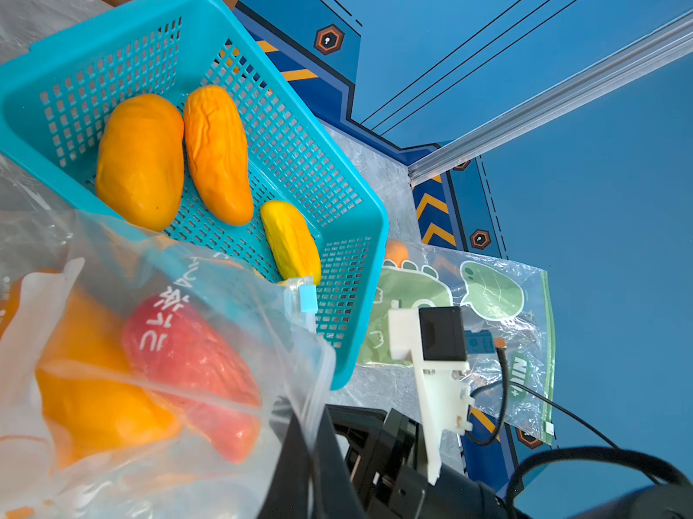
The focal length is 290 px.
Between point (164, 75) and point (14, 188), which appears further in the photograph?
point (164, 75)

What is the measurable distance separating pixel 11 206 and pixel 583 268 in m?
0.838

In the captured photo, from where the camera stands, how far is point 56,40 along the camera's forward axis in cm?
17.5

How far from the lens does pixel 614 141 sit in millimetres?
601

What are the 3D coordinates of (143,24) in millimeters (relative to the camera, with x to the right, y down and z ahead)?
(-174, -190, 227)

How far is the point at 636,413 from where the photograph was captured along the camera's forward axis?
1.842 ft

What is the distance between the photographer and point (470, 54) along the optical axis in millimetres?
517

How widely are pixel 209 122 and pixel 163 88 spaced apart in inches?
3.08

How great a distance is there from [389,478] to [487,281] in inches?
15.58

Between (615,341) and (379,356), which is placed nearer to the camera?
(379,356)

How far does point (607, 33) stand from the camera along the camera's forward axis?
53.5cm

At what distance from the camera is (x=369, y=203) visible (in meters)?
0.430

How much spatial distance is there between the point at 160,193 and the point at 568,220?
0.723 metres

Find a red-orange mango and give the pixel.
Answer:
(193, 373)

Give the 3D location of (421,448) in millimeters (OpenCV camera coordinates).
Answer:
(43, 104, 180)

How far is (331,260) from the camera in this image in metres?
0.435

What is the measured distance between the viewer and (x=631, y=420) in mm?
564

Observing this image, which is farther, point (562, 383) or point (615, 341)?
point (562, 383)
